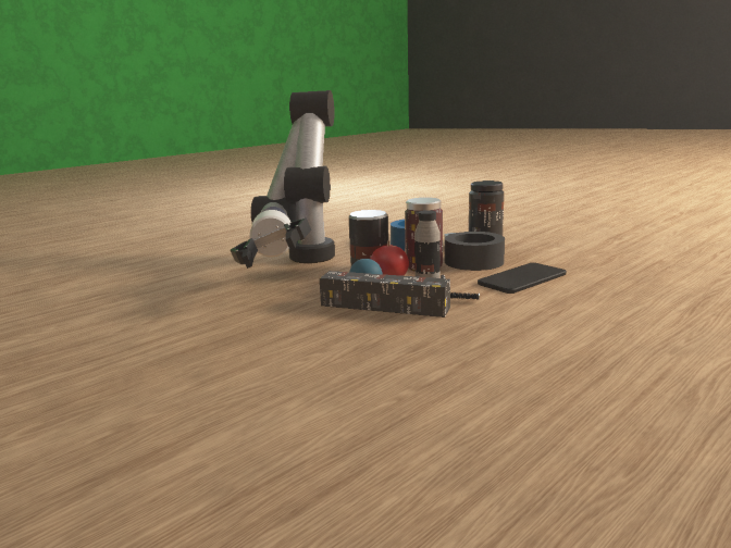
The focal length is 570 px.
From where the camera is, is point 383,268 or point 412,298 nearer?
point 412,298

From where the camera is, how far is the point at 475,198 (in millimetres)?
1182

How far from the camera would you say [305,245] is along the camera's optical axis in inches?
45.65

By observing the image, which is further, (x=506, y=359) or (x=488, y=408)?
(x=506, y=359)

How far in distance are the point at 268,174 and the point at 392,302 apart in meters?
1.858

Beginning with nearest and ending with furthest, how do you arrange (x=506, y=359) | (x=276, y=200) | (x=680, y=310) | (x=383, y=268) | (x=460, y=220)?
(x=506, y=359) → (x=680, y=310) → (x=383, y=268) → (x=276, y=200) → (x=460, y=220)

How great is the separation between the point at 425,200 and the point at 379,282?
0.828 ft

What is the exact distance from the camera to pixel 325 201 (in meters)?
1.140

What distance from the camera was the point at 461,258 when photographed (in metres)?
1.071

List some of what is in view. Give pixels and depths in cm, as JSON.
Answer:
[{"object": "jar", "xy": [486, 207], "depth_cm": 117.7}, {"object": "can", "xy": [367, 233], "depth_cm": 103.9}, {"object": "phone", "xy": [521, 277], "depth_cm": 99.2}, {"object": "box", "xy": [386, 293], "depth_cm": 87.0}]

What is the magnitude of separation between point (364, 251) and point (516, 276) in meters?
0.269

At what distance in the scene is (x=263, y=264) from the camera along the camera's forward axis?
1159mm

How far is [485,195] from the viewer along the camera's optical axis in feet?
3.839

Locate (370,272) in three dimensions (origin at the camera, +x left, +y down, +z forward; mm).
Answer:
(-7, -3, 944)

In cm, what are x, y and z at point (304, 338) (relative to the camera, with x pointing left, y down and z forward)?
(8.6, 9.0, 79.3)

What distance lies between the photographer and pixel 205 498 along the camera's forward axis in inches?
18.78

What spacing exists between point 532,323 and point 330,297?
1.002ft

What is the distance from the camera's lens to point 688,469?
0.504m
